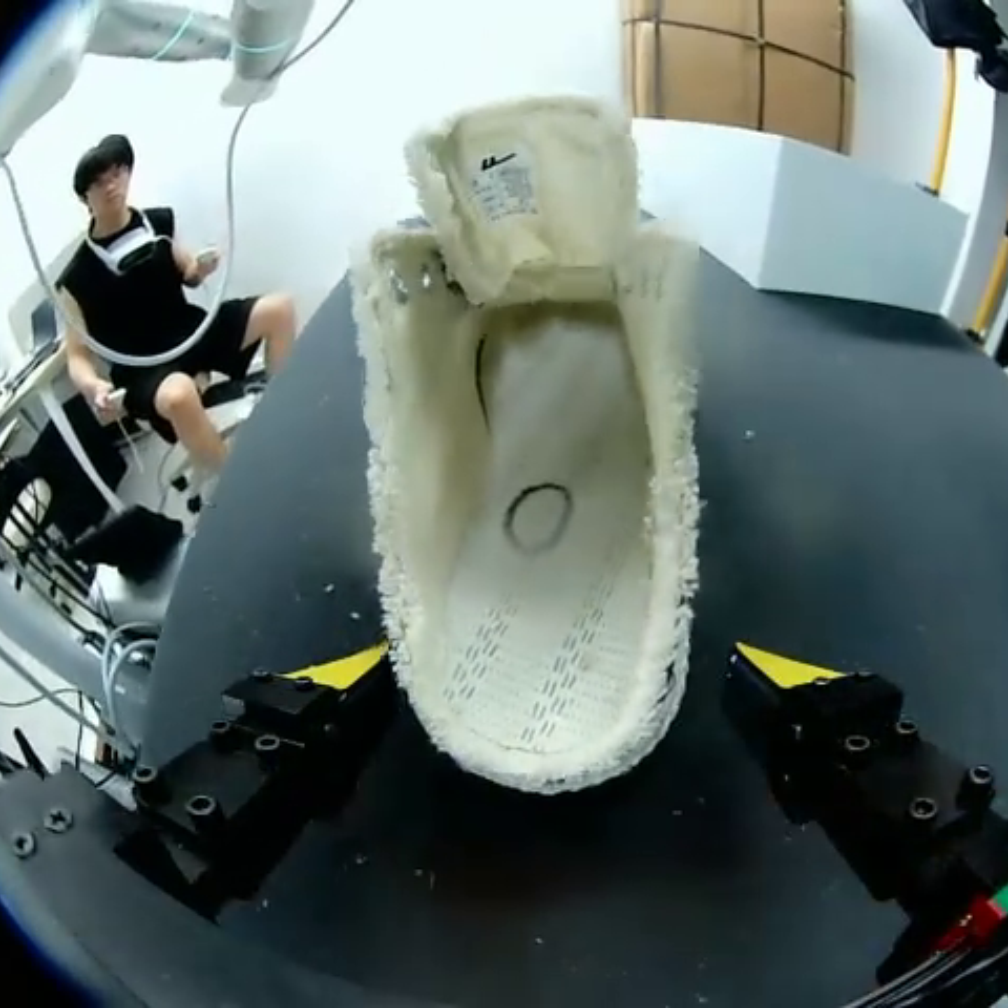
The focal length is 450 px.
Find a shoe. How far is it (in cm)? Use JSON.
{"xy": [526, 347], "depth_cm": 22.5}
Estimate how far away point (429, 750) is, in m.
0.111
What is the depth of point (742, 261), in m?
0.338
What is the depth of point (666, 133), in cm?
38.7
